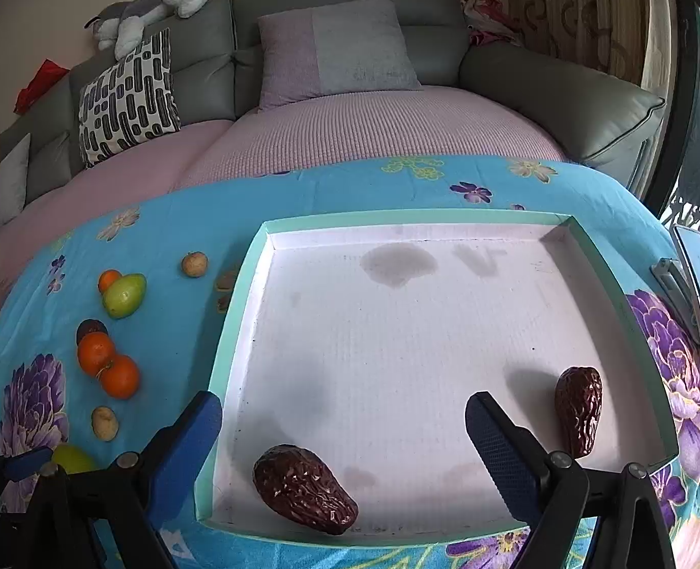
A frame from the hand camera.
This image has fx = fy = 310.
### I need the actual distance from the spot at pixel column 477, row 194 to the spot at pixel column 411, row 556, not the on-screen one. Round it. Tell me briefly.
Best guess: 0.33 m.

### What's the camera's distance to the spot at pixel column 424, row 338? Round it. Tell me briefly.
Approximately 0.20 m.

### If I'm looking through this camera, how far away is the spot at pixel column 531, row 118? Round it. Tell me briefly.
The camera is 0.51 m from the spot at pixel column 531, row 118.

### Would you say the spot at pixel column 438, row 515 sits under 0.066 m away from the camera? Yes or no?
no

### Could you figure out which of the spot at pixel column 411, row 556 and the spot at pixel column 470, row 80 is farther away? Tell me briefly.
I think the spot at pixel column 470, row 80.

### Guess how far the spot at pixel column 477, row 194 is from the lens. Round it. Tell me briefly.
It's roughly 0.32 m from the lens.

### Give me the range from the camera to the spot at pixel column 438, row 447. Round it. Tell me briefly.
Depth: 0.15 m.

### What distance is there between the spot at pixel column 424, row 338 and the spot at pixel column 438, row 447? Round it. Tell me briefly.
Close to 0.07 m.

